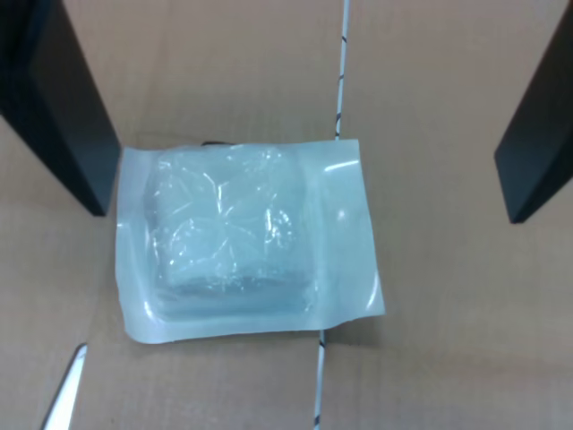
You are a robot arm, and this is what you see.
- If I'm looking through this camera, how far away is the spot at (225,36) in millimetres? A rough figure will do. Number only.
= 233
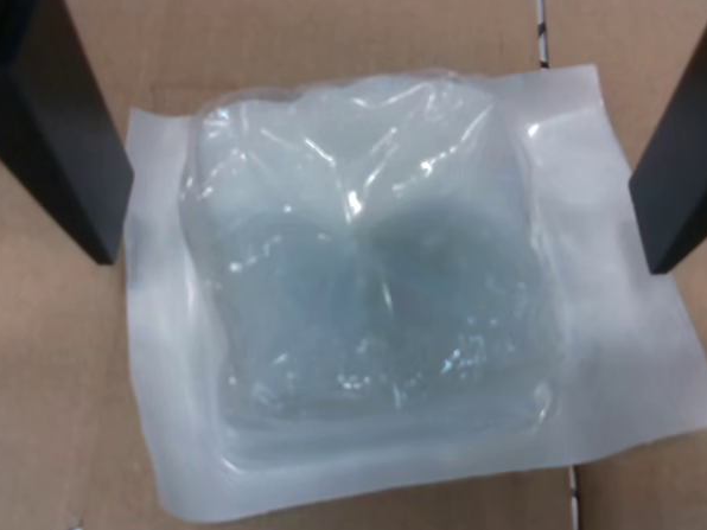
- If I'm looking through this camera, how far away is the spot at (649,372) in millimetres? A rough figure will do. Number only.
= 121
